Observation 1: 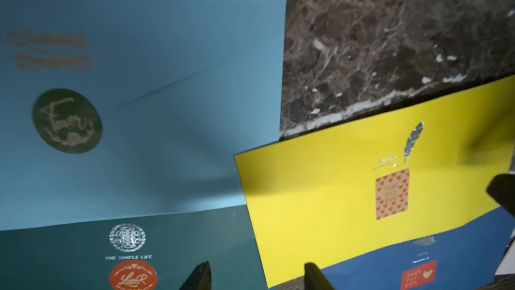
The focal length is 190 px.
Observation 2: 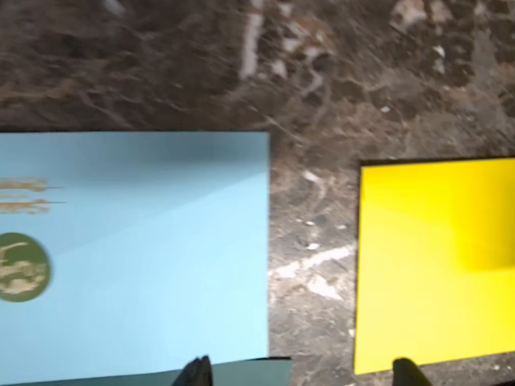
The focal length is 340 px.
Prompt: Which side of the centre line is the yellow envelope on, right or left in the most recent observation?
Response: right

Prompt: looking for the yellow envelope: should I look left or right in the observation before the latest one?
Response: right

